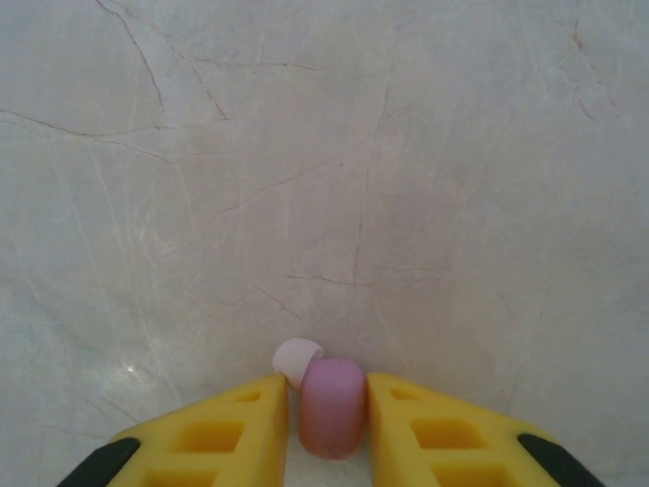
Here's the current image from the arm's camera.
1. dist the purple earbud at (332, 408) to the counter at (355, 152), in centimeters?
5.8 centimeters
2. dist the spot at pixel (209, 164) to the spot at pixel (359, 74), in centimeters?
4.2 centimeters
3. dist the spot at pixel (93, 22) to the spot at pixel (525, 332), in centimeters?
13.2 centimeters
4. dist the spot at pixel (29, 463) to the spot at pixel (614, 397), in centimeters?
14.9 centimeters
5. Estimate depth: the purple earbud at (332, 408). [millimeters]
85 millimeters
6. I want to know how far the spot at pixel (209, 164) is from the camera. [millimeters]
100 millimeters
